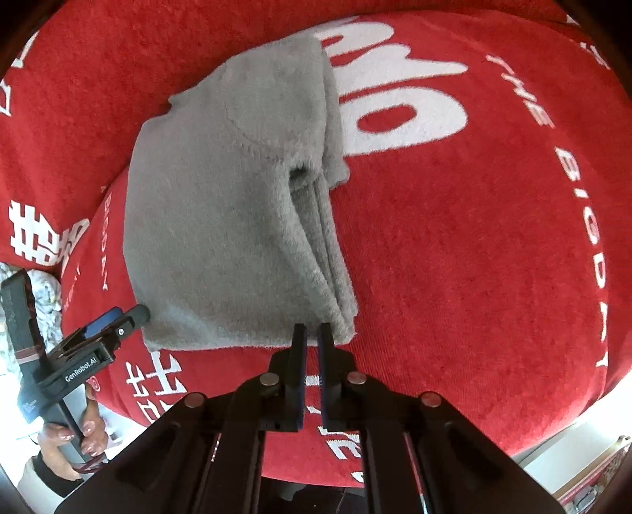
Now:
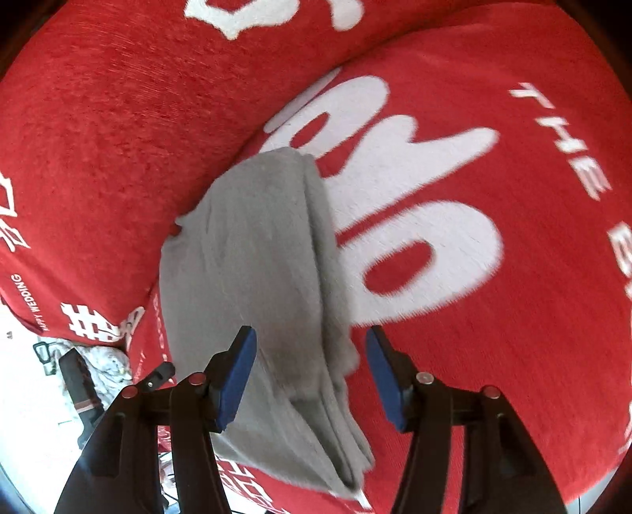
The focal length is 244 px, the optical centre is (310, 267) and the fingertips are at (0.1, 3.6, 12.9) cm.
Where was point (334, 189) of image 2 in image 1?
[340, 72]
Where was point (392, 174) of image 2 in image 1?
[388, 70]
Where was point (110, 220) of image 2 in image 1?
[114, 76]
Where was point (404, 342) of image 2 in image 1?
[389, 165]
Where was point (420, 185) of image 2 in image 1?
[409, 77]
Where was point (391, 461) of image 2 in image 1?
[378, 310]
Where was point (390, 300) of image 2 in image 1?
[379, 136]
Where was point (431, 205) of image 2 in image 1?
[416, 88]
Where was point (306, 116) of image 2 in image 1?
[325, 34]
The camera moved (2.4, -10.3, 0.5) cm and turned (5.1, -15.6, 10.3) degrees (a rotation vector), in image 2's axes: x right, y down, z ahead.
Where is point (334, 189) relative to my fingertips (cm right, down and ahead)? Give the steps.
Match in image 1: (340, 72)
Lens distortion: too large to triangulate
Depth ≈ 15.4 cm
Right of the camera ≈ 1.6 cm
Down from the camera ≈ -5.1 cm
From the fingertips = (right, down, depth) - fingertips = (1.6, -5.1, 15.4) - (0.1, 3.6, 12.9) = (1.5, -8.7, 2.5) cm
Between the fingers? no
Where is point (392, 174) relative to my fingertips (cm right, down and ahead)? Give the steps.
Match in image 1: (388, 70)
Lens distortion: too large to triangulate
Depth ≈ 12.9 cm
Right of the camera ≈ 4.8 cm
Down from the camera ≈ -5.4 cm
From the fingertips = (right, down, depth) - fingertips = (4.8, -5.4, 12.9) - (0.1, 3.6, 12.9) = (4.7, -9.0, 0.0) cm
Between the fingers? no
